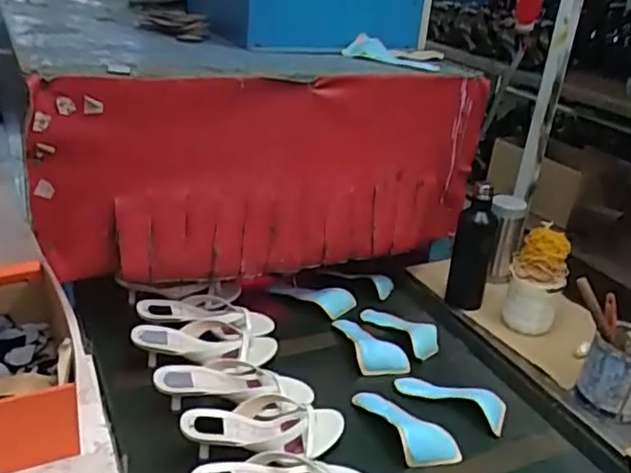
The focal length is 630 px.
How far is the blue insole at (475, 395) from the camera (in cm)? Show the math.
Endpoints: (394, 380), (503, 428)
Real size ≈ 18.6 cm
Apparent size = √((503 − 394)² + (428 − 380)²) = 119 px
Distance = focal length × real size / apparent size = 630 × 18.6 / 119 = 98.5 cm
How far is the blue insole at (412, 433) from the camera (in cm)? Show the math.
Endpoints: (351, 403), (462, 460)
Real size ≈ 17.9 cm
Apparent size = √((462 − 351)² + (460 − 403)²) = 125 px
Distance = focal length × real size / apparent size = 630 × 17.9 / 125 = 90.2 cm
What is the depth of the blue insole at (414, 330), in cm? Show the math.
Endpoints: (360, 318), (438, 337)
Real size ≈ 14.6 cm
Apparent size = √((438 − 360)² + (337 − 318)²) = 80 px
Distance = focal length × real size / apparent size = 630 × 14.6 / 80 = 115.0 cm
